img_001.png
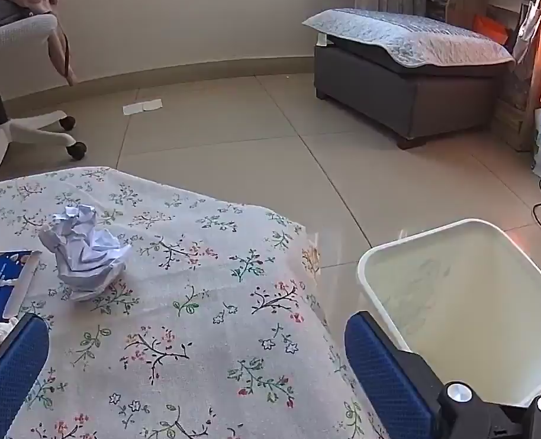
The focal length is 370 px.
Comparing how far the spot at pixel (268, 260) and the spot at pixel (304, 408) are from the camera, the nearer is the spot at pixel (304, 408).
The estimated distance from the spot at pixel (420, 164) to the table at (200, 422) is 1032 mm.
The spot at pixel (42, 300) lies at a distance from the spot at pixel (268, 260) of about 226 mm.
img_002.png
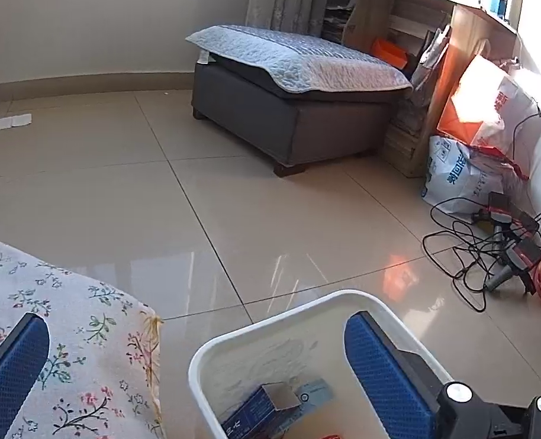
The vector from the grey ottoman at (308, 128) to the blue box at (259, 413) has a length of 850 mm.
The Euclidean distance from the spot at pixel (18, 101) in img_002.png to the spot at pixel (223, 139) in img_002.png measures 984 mm.
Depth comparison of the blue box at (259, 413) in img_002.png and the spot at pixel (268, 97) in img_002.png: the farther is the spot at pixel (268, 97) in img_002.png.
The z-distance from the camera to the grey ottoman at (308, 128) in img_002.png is 1062 mm.
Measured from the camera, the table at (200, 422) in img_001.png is 221 mm away.
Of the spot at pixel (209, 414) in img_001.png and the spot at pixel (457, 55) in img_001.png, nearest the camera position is the spot at pixel (209, 414) in img_001.png.
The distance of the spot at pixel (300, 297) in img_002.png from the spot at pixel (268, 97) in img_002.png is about 620 mm.
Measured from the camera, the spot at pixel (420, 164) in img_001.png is 1063 mm away.
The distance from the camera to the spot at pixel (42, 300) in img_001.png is 300 mm.
